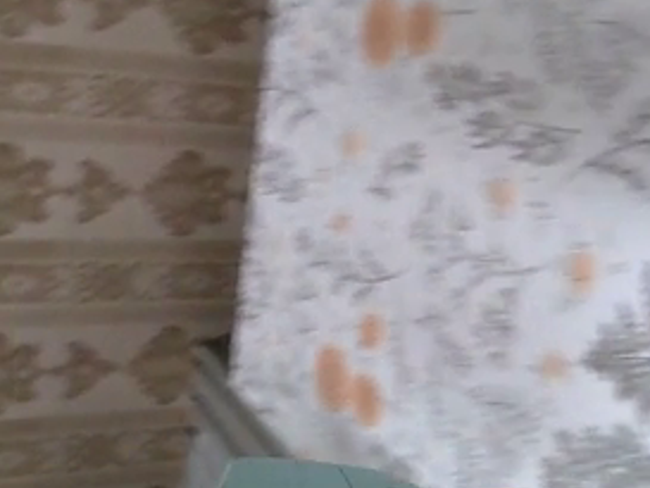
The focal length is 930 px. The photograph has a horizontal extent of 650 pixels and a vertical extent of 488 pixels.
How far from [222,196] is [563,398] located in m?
0.406

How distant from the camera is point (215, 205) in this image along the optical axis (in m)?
0.730

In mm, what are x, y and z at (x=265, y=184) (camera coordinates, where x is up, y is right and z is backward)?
(41, -41, -634)

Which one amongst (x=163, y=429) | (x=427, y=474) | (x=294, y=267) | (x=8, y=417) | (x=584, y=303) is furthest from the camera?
(x=163, y=429)

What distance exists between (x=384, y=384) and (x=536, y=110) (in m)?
0.182

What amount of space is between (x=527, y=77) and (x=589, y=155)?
51 mm

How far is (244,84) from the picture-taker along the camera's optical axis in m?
0.710

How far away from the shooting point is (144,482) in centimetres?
77.3

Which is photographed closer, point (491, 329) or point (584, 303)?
point (584, 303)

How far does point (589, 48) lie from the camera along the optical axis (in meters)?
0.360

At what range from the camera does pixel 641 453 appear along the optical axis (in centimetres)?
34.2

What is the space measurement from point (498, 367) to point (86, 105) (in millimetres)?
383

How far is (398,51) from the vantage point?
48.3 centimetres

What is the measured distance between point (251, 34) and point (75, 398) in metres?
0.311

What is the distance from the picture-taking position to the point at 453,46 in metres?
0.440

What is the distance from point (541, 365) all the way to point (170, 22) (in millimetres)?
407

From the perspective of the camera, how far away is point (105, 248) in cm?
70.1

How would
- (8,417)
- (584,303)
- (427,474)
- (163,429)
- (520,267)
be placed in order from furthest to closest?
(163,429), (8,417), (427,474), (520,267), (584,303)

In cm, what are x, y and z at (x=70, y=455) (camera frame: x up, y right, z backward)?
(-16.6, -20.0, -73.6)

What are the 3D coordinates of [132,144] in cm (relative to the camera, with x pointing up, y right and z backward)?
(7.4, -14.3, -68.7)

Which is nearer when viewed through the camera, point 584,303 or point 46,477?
point 584,303

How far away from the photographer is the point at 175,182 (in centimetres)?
70.9

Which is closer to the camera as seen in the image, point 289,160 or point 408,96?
point 408,96
